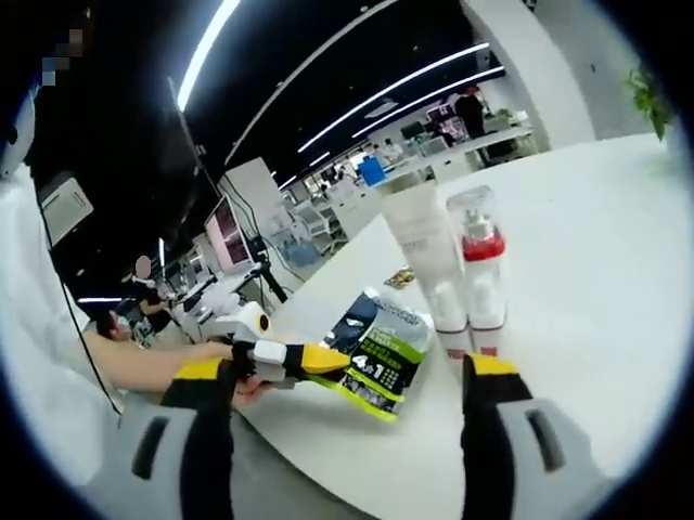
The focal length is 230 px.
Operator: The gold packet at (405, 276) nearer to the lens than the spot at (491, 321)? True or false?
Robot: false
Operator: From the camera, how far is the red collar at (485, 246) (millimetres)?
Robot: 151 mm from the camera.
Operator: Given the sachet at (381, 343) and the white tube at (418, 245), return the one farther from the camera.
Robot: The sachet is more distant.
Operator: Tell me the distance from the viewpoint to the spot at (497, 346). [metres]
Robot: The depth is 0.140 m.
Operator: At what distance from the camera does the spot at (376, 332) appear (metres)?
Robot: Somewhere near 0.245 m.
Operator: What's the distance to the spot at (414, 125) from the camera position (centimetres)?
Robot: 446.1 cm.
